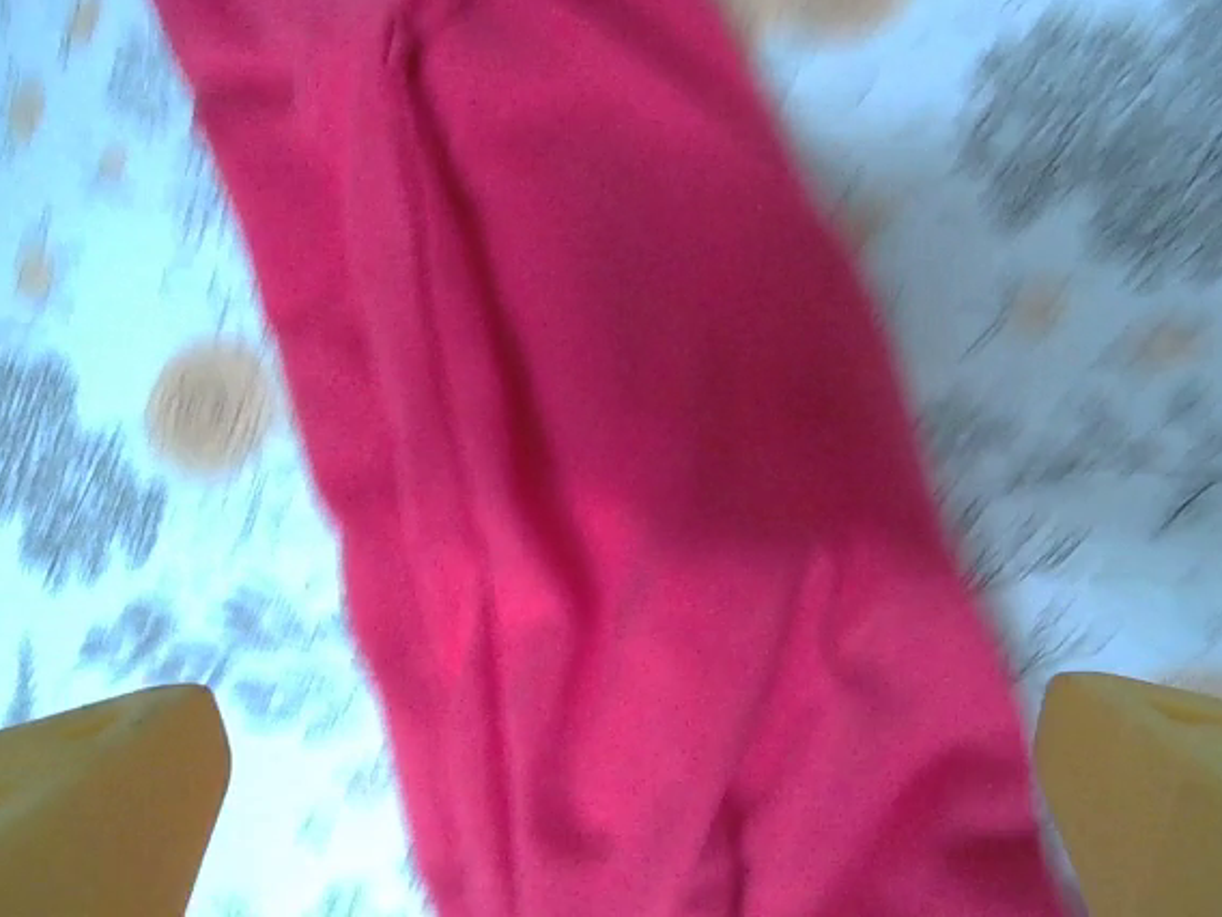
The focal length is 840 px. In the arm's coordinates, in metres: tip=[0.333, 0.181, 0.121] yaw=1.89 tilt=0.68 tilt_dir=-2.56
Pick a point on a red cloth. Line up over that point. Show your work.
Red cloth: pixel (680, 653)
Spot straight below the gripper: (721, 650)
Error right in the picture: about -0.010 m
Error up in the picture: about -0.001 m
Picture right, in the arm's axes = (cos(yaw), sin(yaw)) = (cos(1.89), sin(1.89)) = (-0.314, 0.949)
Picture up, in the arm's axes = (-sin(yaw), cos(yaw)) = (-0.949, -0.314)
Move = error right * picture right + error up * picture up = -0.010 * (-0.314, 0.949) + (-0.001) * (-0.949, -0.314) = (0.004, -0.009) m
Goal = tip + move = (0.333, 0.181) + (0.004, -0.009) = (0.337, 0.172) m
Length of the move = sqrt(0.004^2 + (-0.009)^2) = 0.010 m
Lined up already (within 0.02 m)? 0.010 < 0.02, so yes
